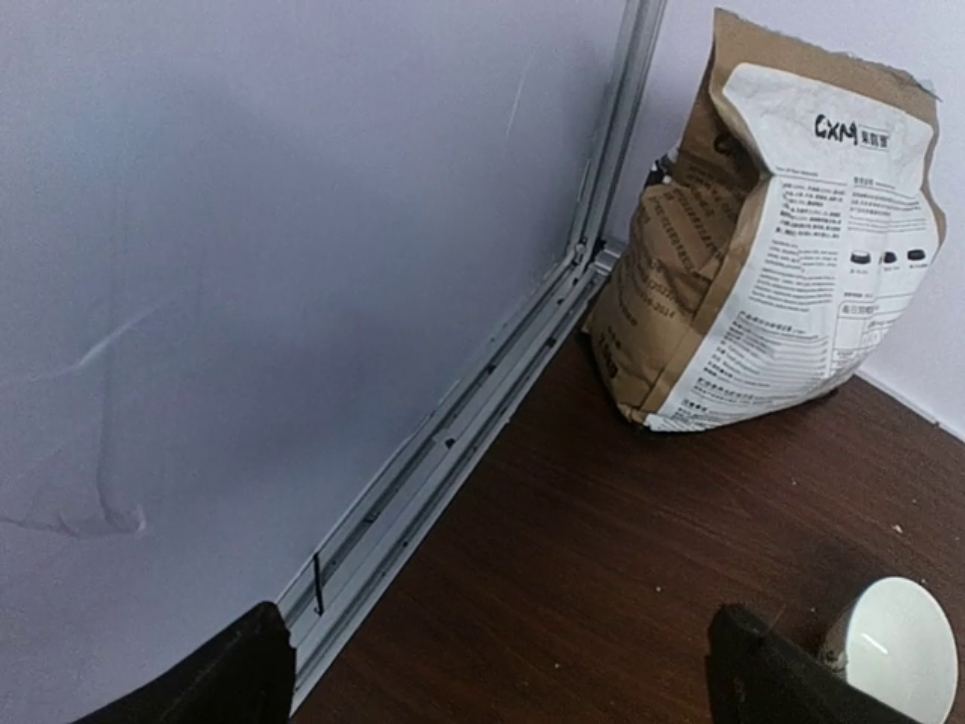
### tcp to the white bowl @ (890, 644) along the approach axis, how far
The white bowl @ (890, 644) is 8.2 cm ahead.

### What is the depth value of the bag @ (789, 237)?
25.3 cm or so.

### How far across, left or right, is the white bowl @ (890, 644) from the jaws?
Roughly 26.5 cm to the right for the white bowl @ (890, 644).

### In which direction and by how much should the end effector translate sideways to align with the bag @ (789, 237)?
Roughly 16.7 cm to the right.

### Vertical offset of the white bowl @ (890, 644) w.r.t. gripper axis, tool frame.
Moving 17.6 cm down aligns it.

